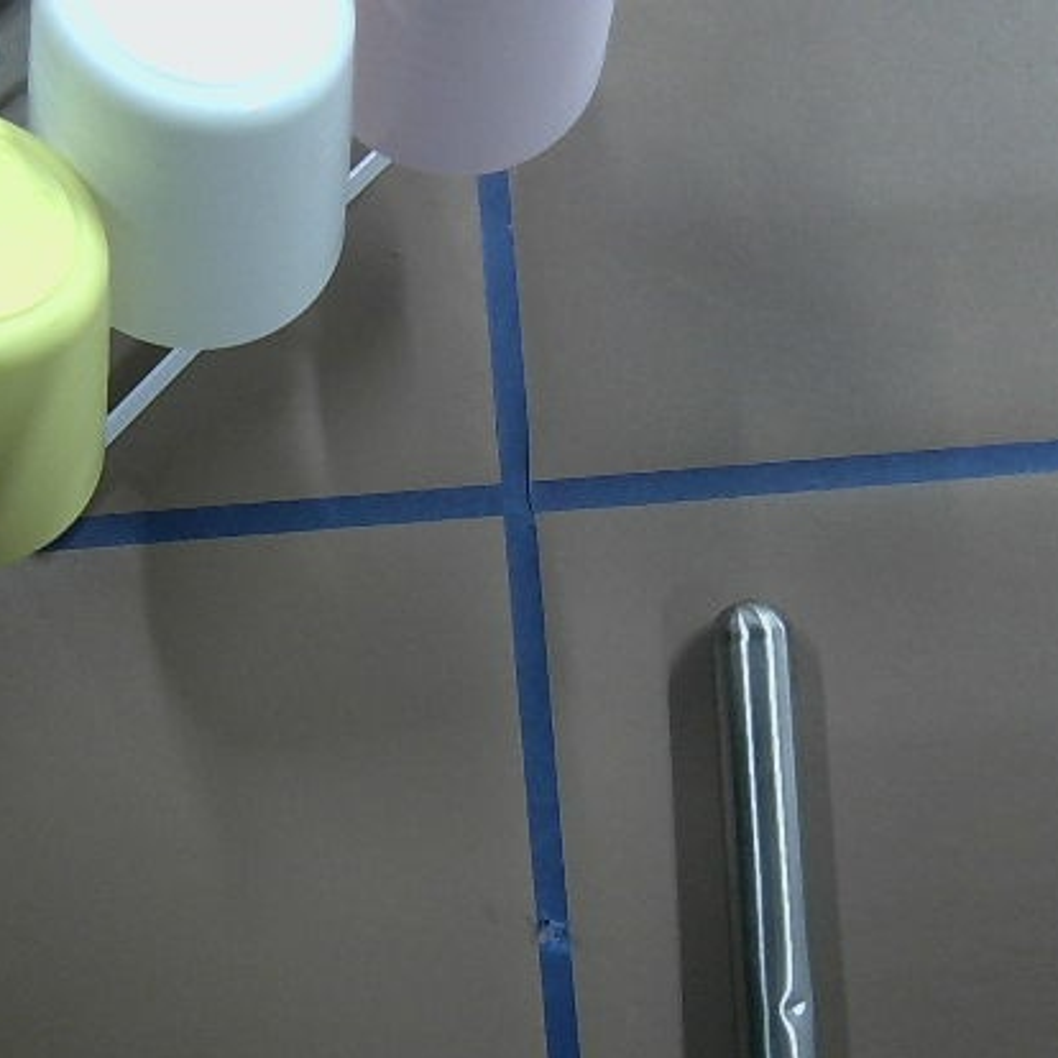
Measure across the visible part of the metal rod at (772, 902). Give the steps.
Actual size ~ 1.9 cm
Opposite edges: (736, 905), (803, 901)
Size in the image = sqrt((803 - 736)**2 + (905 - 901)**2) = 67 px
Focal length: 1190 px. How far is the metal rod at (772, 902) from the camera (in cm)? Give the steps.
Depth = focal length * actual size / size in the image = 1190 * 1.9 / 67 = 33.7 cm
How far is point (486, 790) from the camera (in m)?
0.365
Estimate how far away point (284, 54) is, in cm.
21.4
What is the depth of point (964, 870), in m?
0.367
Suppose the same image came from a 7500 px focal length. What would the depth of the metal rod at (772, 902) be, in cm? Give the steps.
Depth = focal length * actual size / size in the image = 7500 * 1.9 / 67 = 212.7 cm
